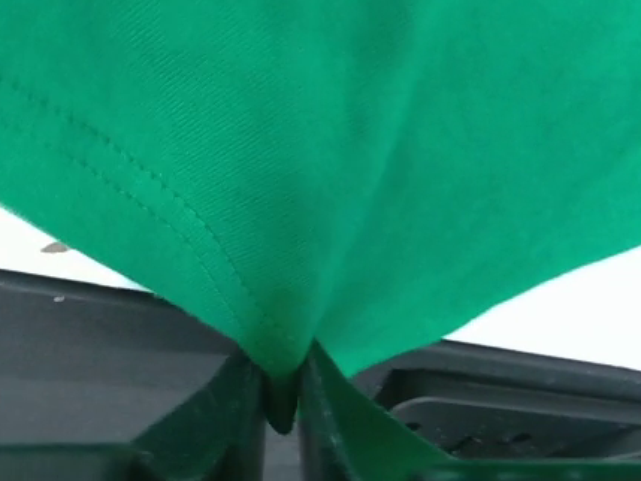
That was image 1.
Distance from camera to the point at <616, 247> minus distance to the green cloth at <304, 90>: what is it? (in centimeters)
3.8

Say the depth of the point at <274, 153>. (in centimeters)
11.1

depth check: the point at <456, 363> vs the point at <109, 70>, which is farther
point at <456, 363>

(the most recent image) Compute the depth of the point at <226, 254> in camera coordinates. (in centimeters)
12.2

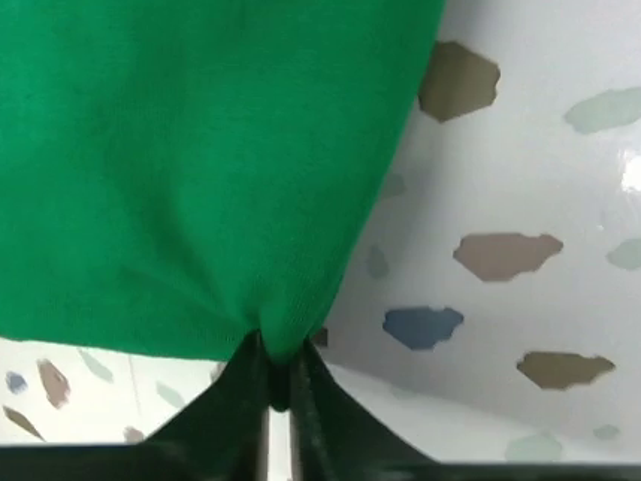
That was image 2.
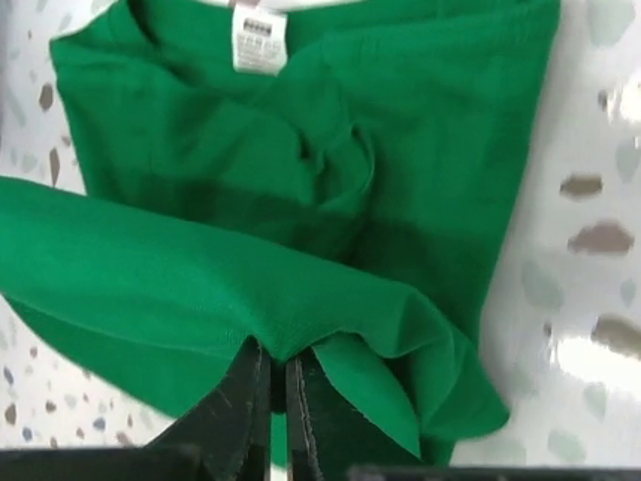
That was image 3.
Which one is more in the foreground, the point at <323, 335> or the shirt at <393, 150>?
point at <323, 335>

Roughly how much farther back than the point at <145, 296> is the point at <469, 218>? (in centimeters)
7.7

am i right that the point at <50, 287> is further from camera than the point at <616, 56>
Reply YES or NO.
NO

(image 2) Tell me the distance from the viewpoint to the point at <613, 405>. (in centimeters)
13.2

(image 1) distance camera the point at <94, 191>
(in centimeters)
11.1

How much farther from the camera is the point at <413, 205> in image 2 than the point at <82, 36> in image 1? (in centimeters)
3.3

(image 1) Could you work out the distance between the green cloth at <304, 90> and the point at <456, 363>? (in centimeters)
9.5

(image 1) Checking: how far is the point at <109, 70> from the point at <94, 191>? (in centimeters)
2.4

